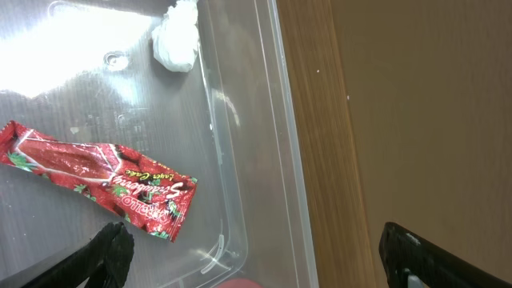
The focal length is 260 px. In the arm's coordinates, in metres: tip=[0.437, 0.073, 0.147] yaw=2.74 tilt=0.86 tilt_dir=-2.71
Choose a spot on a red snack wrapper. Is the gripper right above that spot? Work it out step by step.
Red snack wrapper: pixel (104, 170)
Where the gripper would land: (144, 205)
Error right in the image ≈ -0.030 m
Error up in the image ≈ 0.025 m
Image right, in the arm's axes = (cos(yaw), sin(yaw)) = (cos(2.74), sin(2.74)) = (-0.920, 0.391)
Image up, in the arm's axes = (-sin(yaw), cos(yaw)) = (-0.391, -0.920)
Move = error right · image right + error up · image up = -0.030 · (-0.920, 0.391) + 0.025 · (-0.391, -0.920) = (0.018, -0.035) m
New position = tip + move = (0.437, 0.073) + (0.018, -0.035) = (0.455, 0.038) m
Distance to move = √(0.018² + (-0.035)²) = 0.039 m
Lined up (within 0.02 m)? 0.039 ≥ 0.02, so no
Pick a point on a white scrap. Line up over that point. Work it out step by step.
White scrap: pixel (174, 35)
Where the gripper would land: (144, 205)
Error right in the image ≈ 0.013 m
Error up in the image ≈ 0.144 m
Image right, in the arm's axes = (cos(yaw), sin(yaw)) = (cos(2.74), sin(2.74)) = (-0.920, 0.391)
Image up, in the arm's axes = (-sin(yaw), cos(yaw)) = (-0.391, -0.920)
Move = error right · image right + error up · image up = 0.013 · (-0.920, 0.391) + 0.144 · (-0.391, -0.920) = (-0.068, -0.127) m
New position = tip + move = (0.437, 0.073) + (-0.068, -0.127) = (0.369, -0.054) m
Distance to move = √((-0.068)² + (-0.127)²) = 0.144 m
Lined up before the move (within 0.02 m)? 0.144 ≥ 0.02, so no
